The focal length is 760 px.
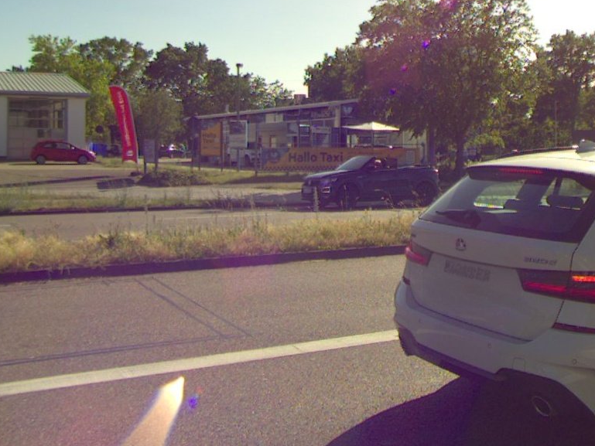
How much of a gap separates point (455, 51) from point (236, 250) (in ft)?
81.8

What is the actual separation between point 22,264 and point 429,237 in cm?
544

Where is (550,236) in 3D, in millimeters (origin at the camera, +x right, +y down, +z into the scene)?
(1140, 58, 3371)

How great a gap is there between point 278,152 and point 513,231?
1222 inches

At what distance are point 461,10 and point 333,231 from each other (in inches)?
994

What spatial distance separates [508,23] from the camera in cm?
3205

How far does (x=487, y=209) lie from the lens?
3.72 meters

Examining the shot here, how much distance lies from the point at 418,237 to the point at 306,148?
30.9 metres

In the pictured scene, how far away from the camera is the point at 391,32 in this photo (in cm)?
3100

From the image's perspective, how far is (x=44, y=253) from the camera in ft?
28.0

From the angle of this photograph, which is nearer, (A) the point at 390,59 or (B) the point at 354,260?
(B) the point at 354,260

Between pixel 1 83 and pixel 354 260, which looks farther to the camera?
pixel 1 83

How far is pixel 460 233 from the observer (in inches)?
149

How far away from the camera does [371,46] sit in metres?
30.5

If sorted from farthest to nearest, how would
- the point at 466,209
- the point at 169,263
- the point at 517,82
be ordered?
the point at 517,82, the point at 169,263, the point at 466,209

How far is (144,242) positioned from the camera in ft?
29.5

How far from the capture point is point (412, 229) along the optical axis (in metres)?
4.22

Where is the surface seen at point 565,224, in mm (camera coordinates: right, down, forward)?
(1252, 11, 3480)

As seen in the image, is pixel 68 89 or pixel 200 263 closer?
pixel 200 263

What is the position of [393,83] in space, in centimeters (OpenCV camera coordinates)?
(393, -544, 3037)

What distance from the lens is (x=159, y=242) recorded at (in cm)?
909

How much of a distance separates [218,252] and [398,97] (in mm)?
22930

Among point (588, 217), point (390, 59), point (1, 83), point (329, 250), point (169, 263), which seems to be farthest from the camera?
point (1, 83)
